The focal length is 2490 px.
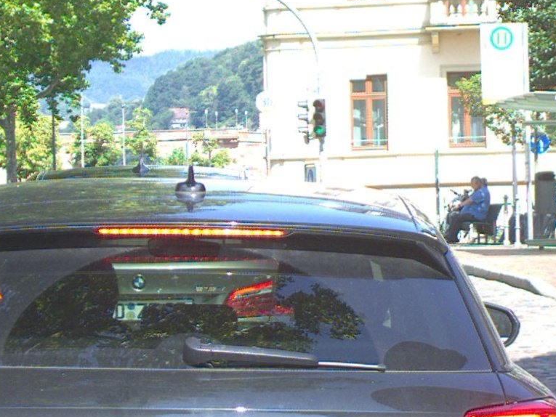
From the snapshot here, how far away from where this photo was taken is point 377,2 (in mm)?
68964

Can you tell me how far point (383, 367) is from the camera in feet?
17.2

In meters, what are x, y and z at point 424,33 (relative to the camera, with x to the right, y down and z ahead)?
(4.02, -4.81, 68.85)

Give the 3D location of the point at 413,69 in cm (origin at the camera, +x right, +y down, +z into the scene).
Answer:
(374, -381, 6887)

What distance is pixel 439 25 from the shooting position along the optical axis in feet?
226

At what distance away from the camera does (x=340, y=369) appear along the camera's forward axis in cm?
551

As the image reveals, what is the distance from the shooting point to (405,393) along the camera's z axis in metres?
5.07

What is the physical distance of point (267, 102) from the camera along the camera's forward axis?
69.2 meters

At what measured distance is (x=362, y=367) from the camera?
17.4 feet

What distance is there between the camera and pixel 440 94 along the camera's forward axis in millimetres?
68852

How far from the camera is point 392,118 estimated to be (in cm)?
6920
